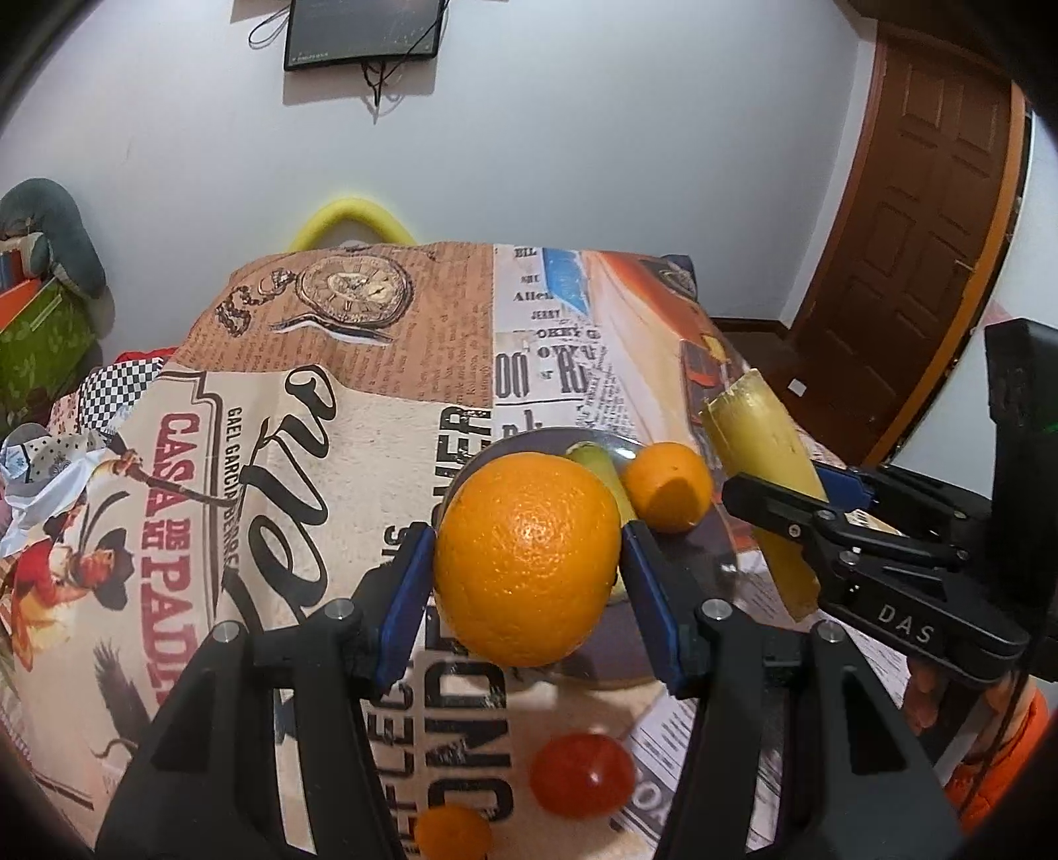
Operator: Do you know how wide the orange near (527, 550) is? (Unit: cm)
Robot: Best guess: 4.9 cm.
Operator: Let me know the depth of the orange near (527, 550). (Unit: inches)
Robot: Estimated at 3.8 in.
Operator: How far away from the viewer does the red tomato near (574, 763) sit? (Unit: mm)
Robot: The red tomato near (574, 763) sits about 126 mm away.
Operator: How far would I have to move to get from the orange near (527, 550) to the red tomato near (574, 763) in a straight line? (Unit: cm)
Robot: The distance is about 11.6 cm.
